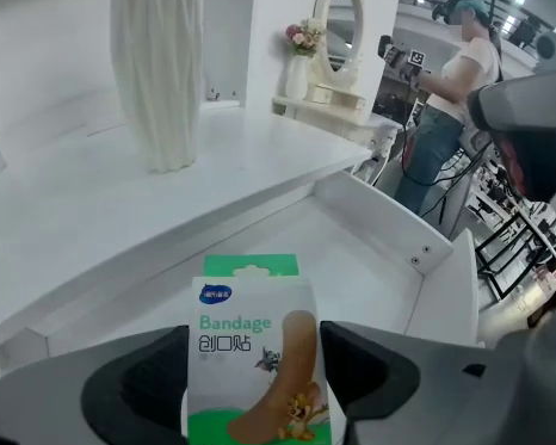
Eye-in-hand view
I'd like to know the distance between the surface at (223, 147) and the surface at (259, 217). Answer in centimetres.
13.0 centimetres
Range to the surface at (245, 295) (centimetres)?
9.8 centimetres
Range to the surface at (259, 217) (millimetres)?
301 millimetres
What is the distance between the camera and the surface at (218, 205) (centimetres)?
12.6 centimetres
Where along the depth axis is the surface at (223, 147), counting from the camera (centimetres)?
20.9 centimetres
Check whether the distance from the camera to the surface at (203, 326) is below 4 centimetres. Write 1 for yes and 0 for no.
0
